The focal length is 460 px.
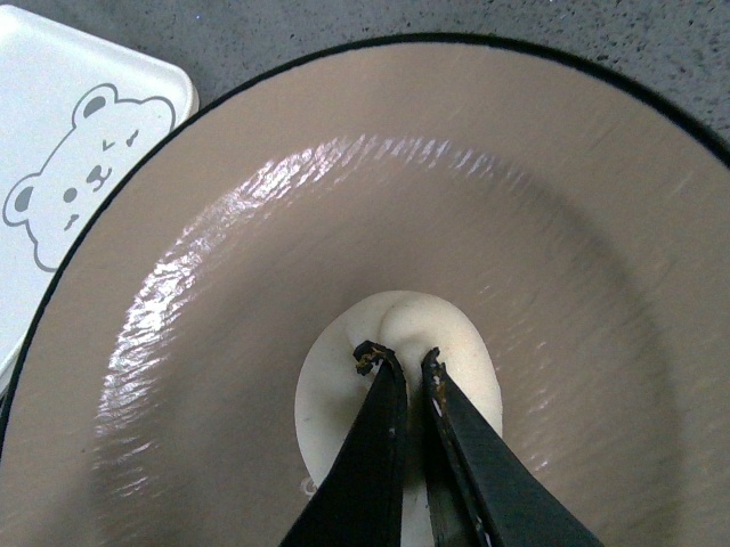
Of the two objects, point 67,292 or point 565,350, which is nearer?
point 565,350

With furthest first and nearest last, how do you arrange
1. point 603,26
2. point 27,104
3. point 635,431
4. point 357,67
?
point 27,104
point 603,26
point 357,67
point 635,431

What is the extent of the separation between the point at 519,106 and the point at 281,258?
0.091 m

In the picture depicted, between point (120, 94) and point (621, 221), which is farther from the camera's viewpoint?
point (120, 94)

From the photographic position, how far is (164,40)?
0.893 ft

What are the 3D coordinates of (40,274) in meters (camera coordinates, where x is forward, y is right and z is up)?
(0.234, -0.168, 0.003)

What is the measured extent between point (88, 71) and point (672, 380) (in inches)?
13.43

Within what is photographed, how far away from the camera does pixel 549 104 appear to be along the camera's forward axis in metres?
0.123

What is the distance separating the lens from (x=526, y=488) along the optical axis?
0.063m

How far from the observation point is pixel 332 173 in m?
0.158

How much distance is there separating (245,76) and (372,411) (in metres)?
0.212

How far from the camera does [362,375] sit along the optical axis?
0.101 meters

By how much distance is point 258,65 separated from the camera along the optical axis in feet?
0.772

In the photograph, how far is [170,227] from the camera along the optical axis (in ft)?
0.535

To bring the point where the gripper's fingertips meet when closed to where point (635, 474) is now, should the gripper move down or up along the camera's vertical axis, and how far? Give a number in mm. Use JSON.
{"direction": "down", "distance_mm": 21}

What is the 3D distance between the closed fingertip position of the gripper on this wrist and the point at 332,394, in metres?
0.017

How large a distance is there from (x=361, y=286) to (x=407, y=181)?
0.123ft

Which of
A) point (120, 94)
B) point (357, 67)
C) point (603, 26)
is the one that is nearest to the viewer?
point (357, 67)

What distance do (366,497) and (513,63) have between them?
0.120m

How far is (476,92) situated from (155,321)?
13.1cm

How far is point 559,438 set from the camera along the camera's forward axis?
0.111 meters

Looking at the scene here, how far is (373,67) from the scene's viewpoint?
0.145 meters

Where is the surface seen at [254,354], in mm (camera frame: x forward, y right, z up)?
(156, -37, -26)

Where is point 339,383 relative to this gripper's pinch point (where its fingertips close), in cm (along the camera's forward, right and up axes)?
(0.3, -1.5, -0.2)

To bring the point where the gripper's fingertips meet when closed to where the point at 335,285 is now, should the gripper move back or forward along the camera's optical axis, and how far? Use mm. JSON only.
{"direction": "forward", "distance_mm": 52}

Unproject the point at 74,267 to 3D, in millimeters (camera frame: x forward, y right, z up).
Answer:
(157, -101, 5)

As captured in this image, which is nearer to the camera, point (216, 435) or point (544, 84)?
point (544, 84)
